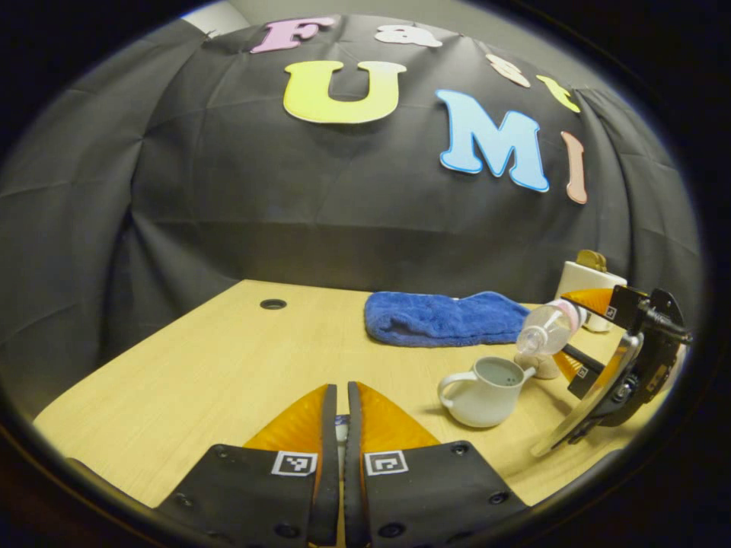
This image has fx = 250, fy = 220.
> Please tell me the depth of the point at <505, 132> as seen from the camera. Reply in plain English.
It's 53.2 cm away.
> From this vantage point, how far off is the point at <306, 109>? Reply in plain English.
Roughly 47.8 cm from the viewpoint.
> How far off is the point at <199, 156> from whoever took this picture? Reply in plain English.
That's 45.8 cm.
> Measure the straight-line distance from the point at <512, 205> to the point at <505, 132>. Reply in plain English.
My estimate is 27.0 cm.
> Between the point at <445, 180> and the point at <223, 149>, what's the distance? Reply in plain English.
Roughly 58.5 cm.
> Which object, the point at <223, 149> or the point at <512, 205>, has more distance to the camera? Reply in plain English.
My answer is the point at <512, 205>.
